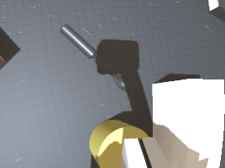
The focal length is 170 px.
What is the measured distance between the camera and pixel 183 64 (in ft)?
0.627

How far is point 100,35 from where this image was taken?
0.538ft

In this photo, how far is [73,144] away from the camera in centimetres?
14.9

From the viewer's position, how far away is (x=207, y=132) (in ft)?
0.414

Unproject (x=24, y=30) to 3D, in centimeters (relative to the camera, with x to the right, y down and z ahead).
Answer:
(-8.1, -5.1, 14.3)

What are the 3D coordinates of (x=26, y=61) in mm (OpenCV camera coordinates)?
(-77, -21, 142)

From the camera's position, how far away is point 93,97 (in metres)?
0.158

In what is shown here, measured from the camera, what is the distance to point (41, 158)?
13.9 centimetres

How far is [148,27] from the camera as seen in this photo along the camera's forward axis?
181 mm

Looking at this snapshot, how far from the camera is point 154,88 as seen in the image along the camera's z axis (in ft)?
0.567

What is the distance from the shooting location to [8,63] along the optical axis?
0.137 m

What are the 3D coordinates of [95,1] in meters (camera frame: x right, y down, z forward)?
(-0.016, -0.086, 0.165)
